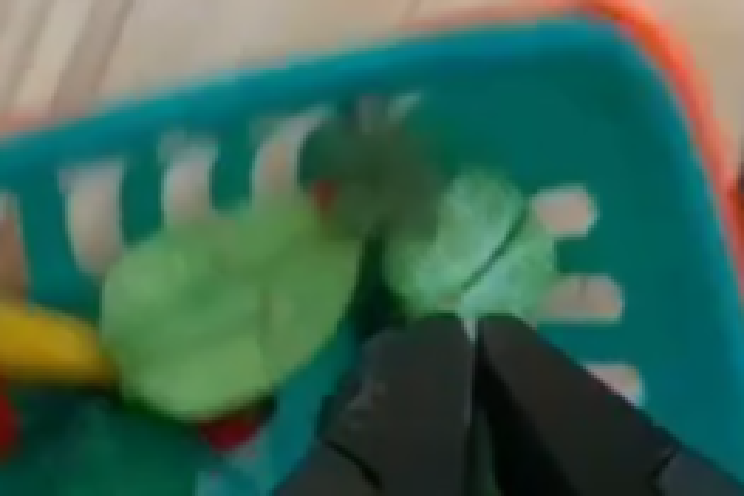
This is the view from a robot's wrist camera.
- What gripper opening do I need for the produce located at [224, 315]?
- 50 mm
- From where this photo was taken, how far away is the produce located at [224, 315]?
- 257 mm
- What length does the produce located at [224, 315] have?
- 70 mm
